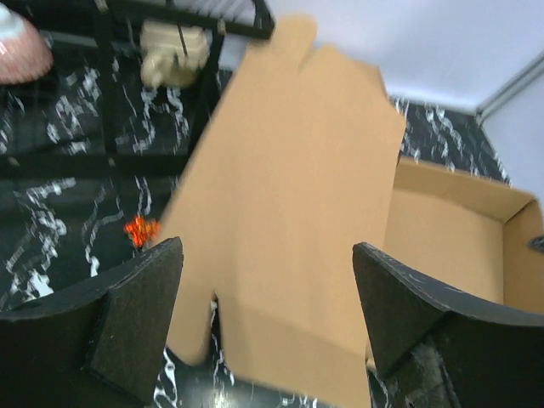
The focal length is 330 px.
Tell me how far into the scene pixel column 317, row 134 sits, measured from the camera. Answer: About 35.7 cm.
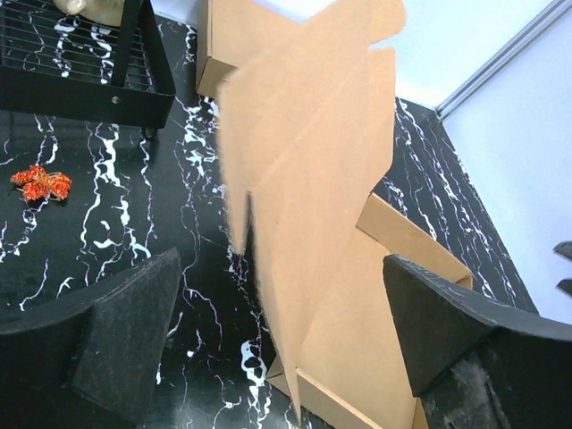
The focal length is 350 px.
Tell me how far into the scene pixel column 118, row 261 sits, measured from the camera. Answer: About 32.9 cm.
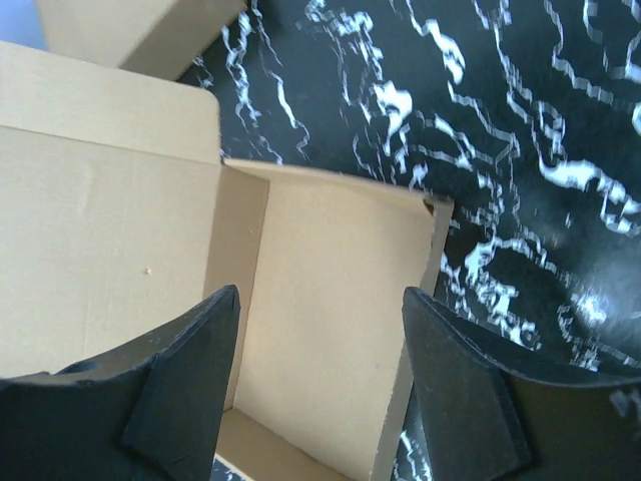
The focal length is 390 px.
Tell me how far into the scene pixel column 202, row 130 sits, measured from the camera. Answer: About 30.7 cm.
